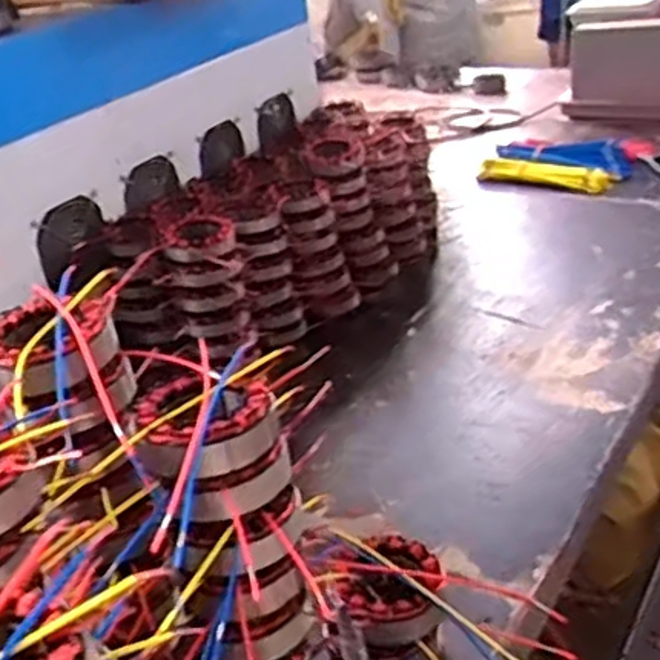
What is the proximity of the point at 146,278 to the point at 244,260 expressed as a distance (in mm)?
118

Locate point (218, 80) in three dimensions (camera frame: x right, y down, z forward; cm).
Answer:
(-16.2, -36.3, 130.6)

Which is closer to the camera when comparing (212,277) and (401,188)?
(212,277)

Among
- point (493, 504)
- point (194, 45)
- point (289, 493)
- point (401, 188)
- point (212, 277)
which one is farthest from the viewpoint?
point (401, 188)

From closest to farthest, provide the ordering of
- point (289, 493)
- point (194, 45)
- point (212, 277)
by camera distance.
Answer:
point (289, 493) < point (212, 277) < point (194, 45)

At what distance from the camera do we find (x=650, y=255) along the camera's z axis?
130.2cm

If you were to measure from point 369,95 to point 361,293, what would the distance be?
1.098 meters

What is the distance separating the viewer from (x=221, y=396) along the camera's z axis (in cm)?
57.7

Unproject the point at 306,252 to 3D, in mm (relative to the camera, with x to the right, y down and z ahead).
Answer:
(-31, -100, 1162)

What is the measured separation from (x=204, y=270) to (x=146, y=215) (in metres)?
0.150

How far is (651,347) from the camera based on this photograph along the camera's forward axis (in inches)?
40.80

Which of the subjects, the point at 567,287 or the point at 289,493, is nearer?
the point at 289,493

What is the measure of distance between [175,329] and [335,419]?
0.224 metres

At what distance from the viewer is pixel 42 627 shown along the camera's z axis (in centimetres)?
37.7

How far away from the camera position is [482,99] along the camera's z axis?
6.548 feet

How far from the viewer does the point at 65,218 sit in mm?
1080

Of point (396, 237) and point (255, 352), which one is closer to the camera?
point (255, 352)

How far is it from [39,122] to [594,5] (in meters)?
1.184

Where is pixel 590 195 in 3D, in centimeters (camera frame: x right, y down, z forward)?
(42.0, -21.7, 145.6)

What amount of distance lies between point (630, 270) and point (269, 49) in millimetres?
626

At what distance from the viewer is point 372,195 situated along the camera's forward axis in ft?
4.089

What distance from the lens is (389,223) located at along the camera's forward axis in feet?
4.204

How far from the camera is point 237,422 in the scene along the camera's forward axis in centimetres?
53.7
